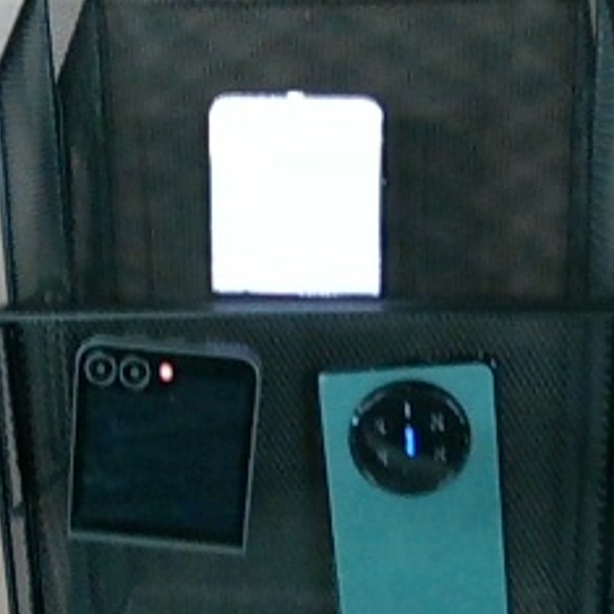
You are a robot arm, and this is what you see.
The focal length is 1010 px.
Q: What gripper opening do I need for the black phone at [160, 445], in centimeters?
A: Maybe 6.9cm.
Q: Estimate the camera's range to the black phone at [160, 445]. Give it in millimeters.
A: Estimated at 403mm.
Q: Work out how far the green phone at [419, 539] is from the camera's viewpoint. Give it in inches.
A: That's 15.8in.
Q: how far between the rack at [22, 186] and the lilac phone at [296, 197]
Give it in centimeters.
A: About 15.0cm.
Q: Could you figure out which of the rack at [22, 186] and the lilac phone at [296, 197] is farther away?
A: The lilac phone is deeper.
